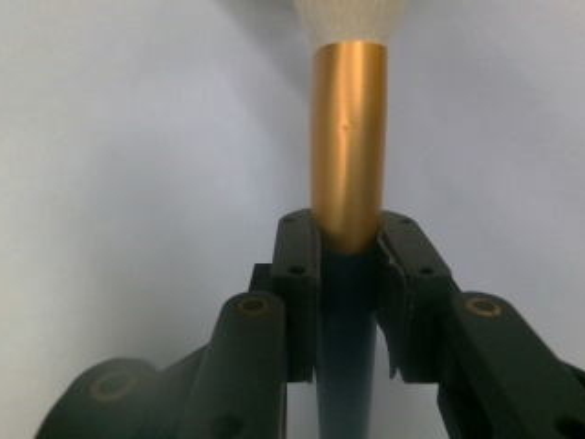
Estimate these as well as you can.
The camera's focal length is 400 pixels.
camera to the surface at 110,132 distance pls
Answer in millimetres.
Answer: The depth is 152 mm.
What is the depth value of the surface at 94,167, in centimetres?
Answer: The surface at 94,167 sits about 15 cm away.
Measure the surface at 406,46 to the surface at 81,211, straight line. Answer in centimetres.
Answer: Close to 14 cm.
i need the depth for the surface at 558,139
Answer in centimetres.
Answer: The depth is 15 cm.
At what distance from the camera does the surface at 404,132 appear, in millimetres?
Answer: Estimated at 149 mm.
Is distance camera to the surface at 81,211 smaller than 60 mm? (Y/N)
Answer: N
